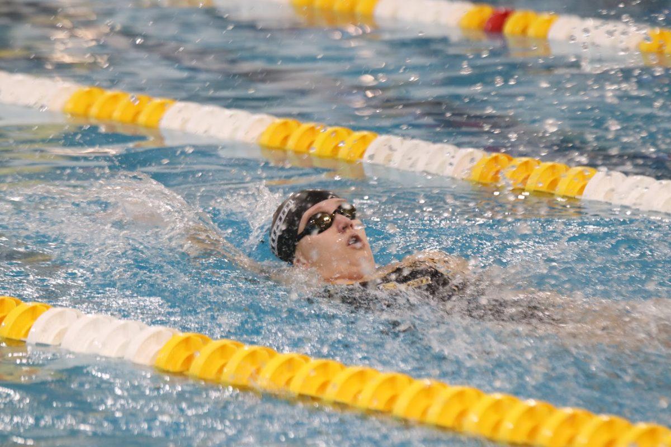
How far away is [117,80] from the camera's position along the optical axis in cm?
1369

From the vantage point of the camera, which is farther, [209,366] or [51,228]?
[51,228]

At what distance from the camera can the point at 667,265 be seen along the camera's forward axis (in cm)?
736

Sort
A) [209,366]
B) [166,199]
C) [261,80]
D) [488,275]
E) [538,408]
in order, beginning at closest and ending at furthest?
[538,408], [209,366], [488,275], [166,199], [261,80]

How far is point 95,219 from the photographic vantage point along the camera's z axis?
8.38 metres

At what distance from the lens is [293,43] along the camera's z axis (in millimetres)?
15555

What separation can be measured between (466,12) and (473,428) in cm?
1183

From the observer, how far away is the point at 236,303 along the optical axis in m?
6.86

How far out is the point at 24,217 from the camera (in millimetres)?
8516

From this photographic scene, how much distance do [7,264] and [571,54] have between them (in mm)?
7508

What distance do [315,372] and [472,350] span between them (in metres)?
0.58

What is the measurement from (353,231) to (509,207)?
2.18m

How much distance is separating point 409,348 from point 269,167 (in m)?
4.66

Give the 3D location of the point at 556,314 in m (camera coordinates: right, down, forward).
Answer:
(0.74, 0.30, 6.27)

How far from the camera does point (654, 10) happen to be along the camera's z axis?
16562 millimetres

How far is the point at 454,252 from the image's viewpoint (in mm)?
7965

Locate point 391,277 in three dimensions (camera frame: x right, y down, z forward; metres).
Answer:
(0.20, 0.20, 6.85)

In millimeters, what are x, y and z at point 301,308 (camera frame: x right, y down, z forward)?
(-122, 301, 6707)

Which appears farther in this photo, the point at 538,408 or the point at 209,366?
the point at 209,366

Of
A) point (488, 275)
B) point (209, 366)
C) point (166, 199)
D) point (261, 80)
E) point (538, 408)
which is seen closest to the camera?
point (538, 408)

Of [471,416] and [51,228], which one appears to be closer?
[471,416]

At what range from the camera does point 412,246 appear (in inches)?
323

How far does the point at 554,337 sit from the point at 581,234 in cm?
238
